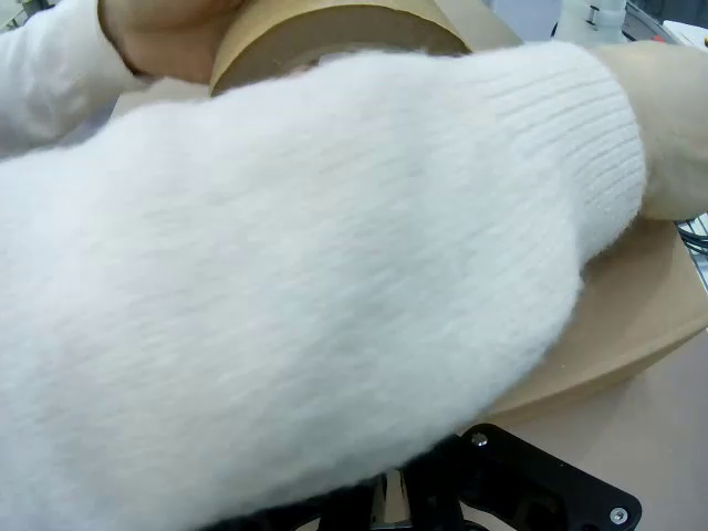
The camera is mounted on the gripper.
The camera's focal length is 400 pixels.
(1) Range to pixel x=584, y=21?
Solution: approximately 47.2cm
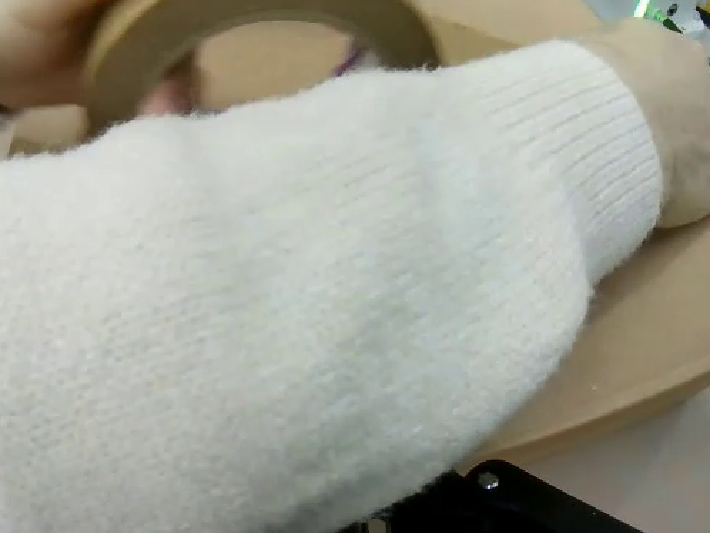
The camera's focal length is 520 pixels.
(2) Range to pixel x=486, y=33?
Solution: approximately 25.3cm
